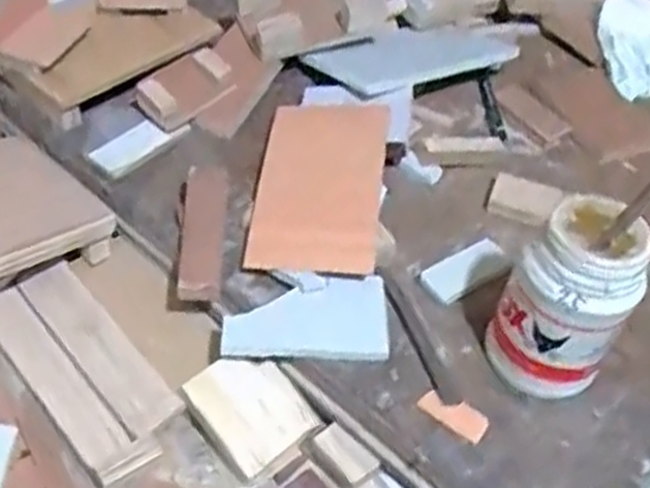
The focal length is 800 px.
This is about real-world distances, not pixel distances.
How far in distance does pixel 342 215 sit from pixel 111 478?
0.834ft

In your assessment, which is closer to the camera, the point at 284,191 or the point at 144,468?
the point at 144,468

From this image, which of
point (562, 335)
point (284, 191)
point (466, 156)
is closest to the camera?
point (562, 335)

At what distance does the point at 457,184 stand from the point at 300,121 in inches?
5.84

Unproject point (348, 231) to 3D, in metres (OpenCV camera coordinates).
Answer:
(0.018, -0.010, 0.613)

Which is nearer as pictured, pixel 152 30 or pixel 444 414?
pixel 444 414

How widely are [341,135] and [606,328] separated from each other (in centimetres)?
26.7

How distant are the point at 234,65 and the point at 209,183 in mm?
151

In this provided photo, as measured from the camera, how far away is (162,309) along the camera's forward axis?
622 millimetres

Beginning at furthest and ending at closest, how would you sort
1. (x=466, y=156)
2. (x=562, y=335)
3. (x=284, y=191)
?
(x=466, y=156) → (x=284, y=191) → (x=562, y=335)

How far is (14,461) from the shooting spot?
0.529 m

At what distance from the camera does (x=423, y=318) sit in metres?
0.600

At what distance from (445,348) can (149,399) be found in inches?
8.50

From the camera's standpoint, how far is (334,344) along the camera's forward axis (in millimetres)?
574

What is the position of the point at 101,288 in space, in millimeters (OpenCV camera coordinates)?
(-178, 36, 633)

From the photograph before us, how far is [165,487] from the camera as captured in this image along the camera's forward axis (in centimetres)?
53.8

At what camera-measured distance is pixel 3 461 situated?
0.528m

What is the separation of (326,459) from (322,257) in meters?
0.148

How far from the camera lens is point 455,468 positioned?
0.524 meters

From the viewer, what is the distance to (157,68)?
0.709m

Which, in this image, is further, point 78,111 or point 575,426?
point 78,111

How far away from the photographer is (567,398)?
56.5 centimetres

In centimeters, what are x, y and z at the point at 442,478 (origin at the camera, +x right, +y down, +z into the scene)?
(7.7, 15.3, 52.4)
